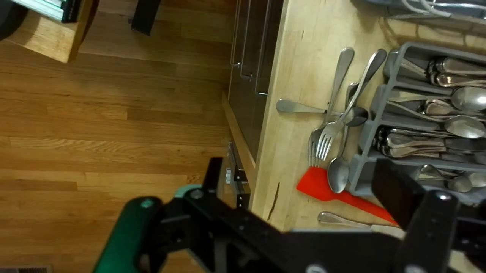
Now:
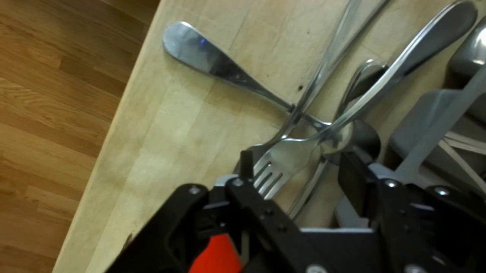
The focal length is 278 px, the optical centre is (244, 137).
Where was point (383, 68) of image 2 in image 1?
[357, 84]
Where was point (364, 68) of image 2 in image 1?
[350, 87]
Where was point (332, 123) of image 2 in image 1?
[344, 112]
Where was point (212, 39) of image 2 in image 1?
[292, 99]
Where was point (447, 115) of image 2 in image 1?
[384, 98]
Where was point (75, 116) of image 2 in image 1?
[149, 149]
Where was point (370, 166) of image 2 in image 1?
[365, 121]
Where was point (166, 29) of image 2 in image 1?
[276, 103]
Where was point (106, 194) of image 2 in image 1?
[267, 169]
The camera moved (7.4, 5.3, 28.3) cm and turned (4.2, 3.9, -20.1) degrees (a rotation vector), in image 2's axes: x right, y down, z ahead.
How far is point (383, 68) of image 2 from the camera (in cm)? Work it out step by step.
In image 1: (357, 84)
Lens distortion: small
Without the rotation = (357, 84) rotated by (-4.2, -3.9, 20.1) degrees = (343, 143)
Shift in y = 143 - 68 = 75 px
Pixels from centre = 143 - 137 = 6 px
Depth = (focal length × move down - pixels from centre × move ahead) / shift = (278 × 5.3 - 6 × 28.3) / 75 = (1473.4 - 169.8) / 75 = 1303.6 / 75 = 17.4 cm
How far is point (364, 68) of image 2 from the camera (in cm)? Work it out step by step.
In image 1: (350, 87)
Lens distortion: small
Without the rotation = (350, 87) rotated by (-4.2, -3.9, 20.1) degrees = (335, 143)
Shift in y = 143 - 68 = 75 px
Pixels from centre = 143 - 137 = 6 px
Depth = (focal length × move down - pixels from centre × move ahead) / shift = (278 × 5.3 - 6 × 28.3) / 75 = (1473.4 - 169.8) / 75 = 1303.6 / 75 = 17.4 cm
